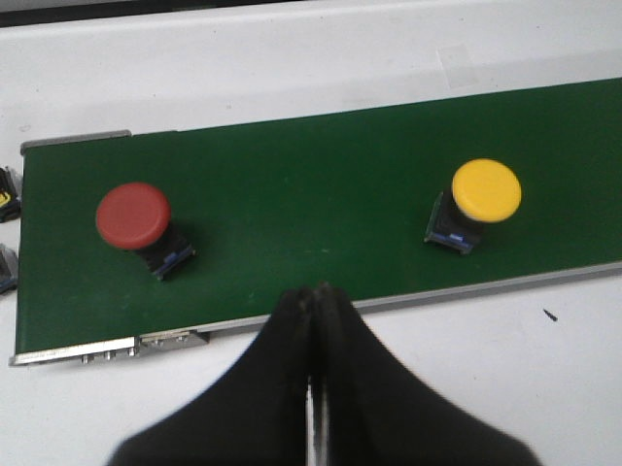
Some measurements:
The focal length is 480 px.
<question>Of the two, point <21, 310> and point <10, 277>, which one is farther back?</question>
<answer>Point <10, 277></answer>
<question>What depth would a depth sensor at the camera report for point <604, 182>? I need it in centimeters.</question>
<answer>35.9 centimeters</answer>
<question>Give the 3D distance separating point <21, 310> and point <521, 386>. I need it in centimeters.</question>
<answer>36.2 centimeters</answer>
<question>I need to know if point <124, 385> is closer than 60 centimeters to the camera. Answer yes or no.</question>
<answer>Yes</answer>
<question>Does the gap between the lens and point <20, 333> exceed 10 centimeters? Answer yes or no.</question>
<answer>Yes</answer>
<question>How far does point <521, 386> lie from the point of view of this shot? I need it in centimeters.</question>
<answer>37.6 centimeters</answer>
